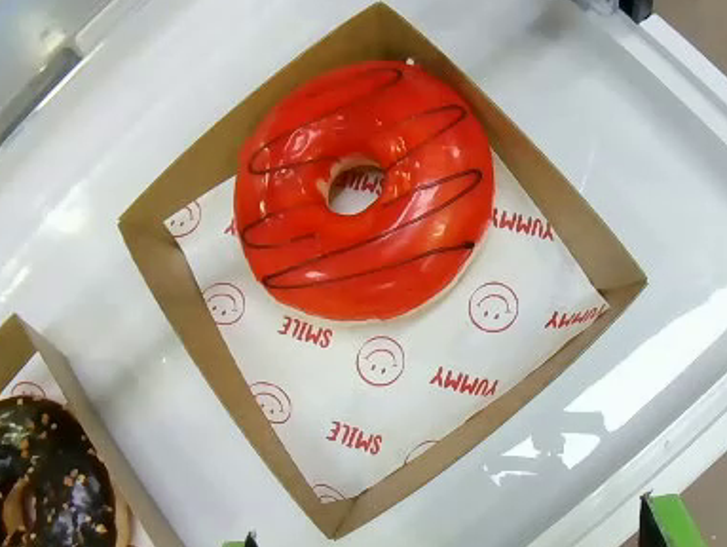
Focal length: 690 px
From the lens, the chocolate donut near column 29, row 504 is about 9.5 in away.
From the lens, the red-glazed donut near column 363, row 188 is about 9.7 in away.
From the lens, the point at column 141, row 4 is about 11.6 in away.
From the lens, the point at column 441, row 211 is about 8.6 in away.
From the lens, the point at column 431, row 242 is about 8.6 in away.
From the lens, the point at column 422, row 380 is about 9.4 in away.
